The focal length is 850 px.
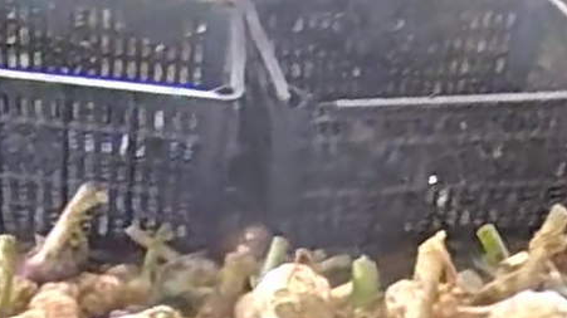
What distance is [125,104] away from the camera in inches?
34.91

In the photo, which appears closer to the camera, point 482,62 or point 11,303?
point 11,303

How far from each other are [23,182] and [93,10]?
0.917 feet

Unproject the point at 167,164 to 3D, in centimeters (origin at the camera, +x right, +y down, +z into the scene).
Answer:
(-12.7, 0.5, 92.5)

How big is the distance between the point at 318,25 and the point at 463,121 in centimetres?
34.1

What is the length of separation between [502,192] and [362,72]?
31.3cm

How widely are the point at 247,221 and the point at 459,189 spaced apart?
26.1cm

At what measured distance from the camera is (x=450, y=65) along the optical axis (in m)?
1.284

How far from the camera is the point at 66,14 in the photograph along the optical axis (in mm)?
1113

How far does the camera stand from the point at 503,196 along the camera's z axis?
1.060 metres

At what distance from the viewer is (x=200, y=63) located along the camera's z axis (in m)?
1.198

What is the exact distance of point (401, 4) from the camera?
1.228 meters

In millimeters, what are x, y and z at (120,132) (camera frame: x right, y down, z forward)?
(-176, -29, 908)

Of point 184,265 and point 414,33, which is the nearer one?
point 184,265

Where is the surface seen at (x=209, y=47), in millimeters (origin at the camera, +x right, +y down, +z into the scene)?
(-103, -156, 1180)

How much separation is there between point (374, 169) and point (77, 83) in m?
0.354

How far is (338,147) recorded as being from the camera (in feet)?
3.177

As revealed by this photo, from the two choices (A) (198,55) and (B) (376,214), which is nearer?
(B) (376,214)

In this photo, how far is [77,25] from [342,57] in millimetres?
386

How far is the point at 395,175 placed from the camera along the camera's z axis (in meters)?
1.006

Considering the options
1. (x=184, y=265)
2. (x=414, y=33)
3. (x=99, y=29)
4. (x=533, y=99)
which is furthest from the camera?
(x=414, y=33)

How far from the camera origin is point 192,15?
1125 millimetres

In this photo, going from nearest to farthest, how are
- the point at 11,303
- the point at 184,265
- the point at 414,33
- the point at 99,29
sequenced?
the point at 11,303, the point at 184,265, the point at 99,29, the point at 414,33
